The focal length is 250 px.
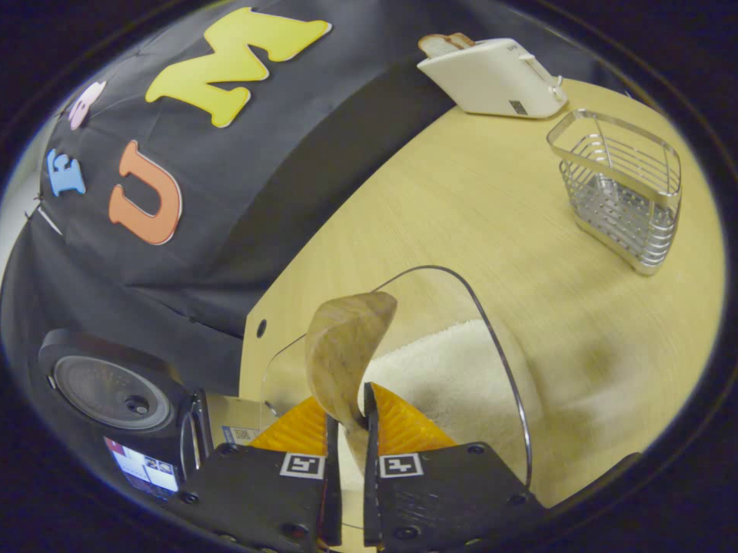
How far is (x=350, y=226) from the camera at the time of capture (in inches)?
18.96

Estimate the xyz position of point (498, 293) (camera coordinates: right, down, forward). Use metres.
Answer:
(0.122, 0.015, 0.216)

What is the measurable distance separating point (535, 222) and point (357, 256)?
0.28 meters

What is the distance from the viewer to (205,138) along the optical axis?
38.6cm

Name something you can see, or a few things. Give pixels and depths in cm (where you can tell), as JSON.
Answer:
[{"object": "clear bowl", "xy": [487, 332]}, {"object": "counter", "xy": [476, 215], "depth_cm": 28.2}]

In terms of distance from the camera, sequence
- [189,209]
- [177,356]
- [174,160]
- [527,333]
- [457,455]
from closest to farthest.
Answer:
[457,455]
[527,333]
[174,160]
[189,209]
[177,356]

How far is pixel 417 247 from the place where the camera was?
0.33 metres

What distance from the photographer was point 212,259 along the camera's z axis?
63.3 cm

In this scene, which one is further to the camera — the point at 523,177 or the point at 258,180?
the point at 258,180

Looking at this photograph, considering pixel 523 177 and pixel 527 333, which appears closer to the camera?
pixel 527 333

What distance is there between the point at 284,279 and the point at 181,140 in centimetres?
48.6

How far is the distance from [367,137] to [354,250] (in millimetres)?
286

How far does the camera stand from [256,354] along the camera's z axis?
52.4 cm

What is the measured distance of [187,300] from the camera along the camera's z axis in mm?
730

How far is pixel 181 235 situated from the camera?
551mm

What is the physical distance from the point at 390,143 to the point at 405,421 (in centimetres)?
55.9

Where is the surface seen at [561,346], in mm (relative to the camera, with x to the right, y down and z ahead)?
(155, 57, 150)

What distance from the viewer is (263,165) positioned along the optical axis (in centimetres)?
46.5
